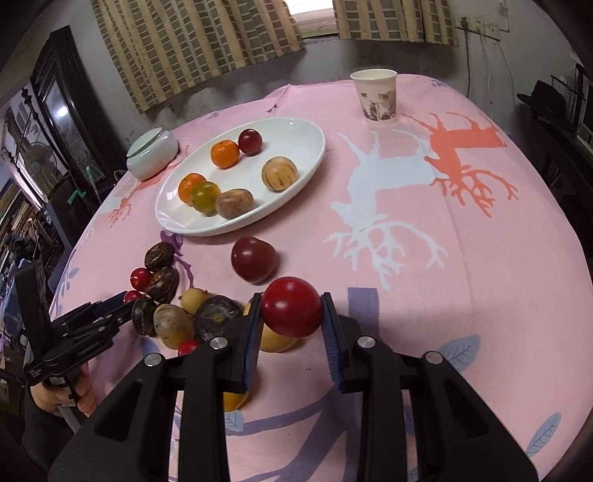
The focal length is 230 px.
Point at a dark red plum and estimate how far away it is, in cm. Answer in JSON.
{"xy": [254, 259], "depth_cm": 18.4}
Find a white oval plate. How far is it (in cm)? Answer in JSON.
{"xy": [296, 129], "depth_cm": 31.7}
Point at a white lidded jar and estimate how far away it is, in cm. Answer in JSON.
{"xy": [152, 152], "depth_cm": 40.3}
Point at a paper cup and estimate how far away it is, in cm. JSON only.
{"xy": [375, 94], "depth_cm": 26.2}
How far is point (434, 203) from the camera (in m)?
0.19
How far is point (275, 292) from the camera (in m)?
0.10
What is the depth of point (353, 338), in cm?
8.3
